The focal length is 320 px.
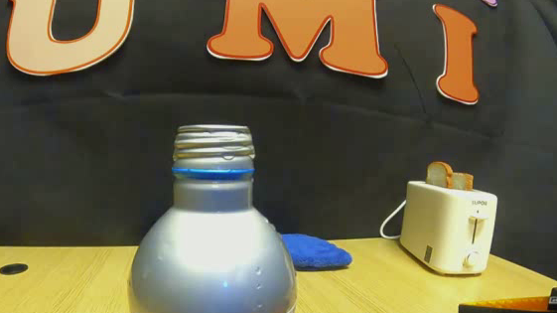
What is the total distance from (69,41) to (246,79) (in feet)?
1.097

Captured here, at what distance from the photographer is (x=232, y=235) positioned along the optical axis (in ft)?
0.279

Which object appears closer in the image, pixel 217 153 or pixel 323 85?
pixel 217 153

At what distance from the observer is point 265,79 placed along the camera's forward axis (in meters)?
0.567

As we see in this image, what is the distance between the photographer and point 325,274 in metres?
0.467

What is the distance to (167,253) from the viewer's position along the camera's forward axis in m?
0.079

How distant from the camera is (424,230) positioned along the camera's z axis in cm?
57.2

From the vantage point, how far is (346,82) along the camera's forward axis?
61.3 centimetres

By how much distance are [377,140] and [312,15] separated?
0.313 metres

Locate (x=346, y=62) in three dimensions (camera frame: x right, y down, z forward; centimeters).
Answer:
(13.9, -21.6, 60.1)

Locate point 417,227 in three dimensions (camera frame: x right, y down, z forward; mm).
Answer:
(292, 143, 600)

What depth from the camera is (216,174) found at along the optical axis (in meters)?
0.088

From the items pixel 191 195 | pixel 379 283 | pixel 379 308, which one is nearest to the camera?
pixel 191 195

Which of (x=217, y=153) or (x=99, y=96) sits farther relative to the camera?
(x=99, y=96)

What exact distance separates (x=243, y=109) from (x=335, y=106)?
0.178 meters

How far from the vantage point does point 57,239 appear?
1.574 feet

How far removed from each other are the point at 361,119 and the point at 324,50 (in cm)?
17.1
